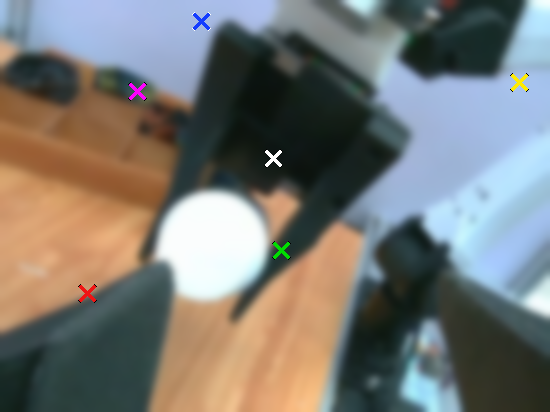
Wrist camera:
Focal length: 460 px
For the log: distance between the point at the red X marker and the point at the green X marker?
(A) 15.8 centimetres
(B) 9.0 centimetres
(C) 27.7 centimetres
C
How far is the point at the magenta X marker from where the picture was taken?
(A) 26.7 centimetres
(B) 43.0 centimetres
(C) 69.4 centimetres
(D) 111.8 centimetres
C
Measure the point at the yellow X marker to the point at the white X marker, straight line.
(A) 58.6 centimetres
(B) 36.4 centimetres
A
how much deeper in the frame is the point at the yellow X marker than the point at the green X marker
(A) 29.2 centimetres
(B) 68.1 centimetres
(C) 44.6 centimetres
C
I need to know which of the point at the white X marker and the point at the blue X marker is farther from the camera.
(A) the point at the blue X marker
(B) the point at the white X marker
A
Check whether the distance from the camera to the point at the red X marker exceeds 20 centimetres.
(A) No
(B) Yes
B
